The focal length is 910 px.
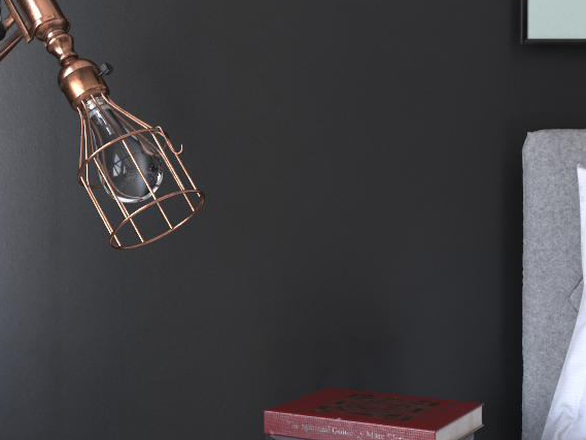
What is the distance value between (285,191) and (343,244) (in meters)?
0.20

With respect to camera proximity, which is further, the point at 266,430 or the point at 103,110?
the point at 266,430

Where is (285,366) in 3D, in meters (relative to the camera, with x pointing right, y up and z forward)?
(-0.02, -0.38, 2.34)

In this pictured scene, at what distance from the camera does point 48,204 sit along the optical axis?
2337 mm

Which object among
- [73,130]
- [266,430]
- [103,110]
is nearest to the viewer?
[103,110]

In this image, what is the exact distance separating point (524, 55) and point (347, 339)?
86cm

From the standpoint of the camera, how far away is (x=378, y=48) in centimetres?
235

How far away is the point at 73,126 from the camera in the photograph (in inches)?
92.0

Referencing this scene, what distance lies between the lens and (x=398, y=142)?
2345mm

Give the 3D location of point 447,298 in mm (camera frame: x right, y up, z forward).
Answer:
(397, -201, 2349)

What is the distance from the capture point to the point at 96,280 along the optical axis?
234 cm

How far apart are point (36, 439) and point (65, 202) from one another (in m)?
0.62

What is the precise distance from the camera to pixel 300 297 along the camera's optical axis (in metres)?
2.35

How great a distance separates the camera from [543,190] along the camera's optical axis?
220cm

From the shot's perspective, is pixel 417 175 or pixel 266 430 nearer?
pixel 266 430

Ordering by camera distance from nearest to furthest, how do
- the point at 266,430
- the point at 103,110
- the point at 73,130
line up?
the point at 103,110 < the point at 266,430 < the point at 73,130

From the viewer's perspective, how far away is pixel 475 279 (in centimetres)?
235

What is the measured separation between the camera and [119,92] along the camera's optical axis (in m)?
2.34

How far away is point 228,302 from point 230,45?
0.66 m

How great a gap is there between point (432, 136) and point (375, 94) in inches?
7.1

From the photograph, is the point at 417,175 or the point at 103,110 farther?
the point at 417,175

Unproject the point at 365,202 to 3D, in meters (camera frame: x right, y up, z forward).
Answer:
(0.18, 0.04, 2.35)

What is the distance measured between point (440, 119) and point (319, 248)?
45cm
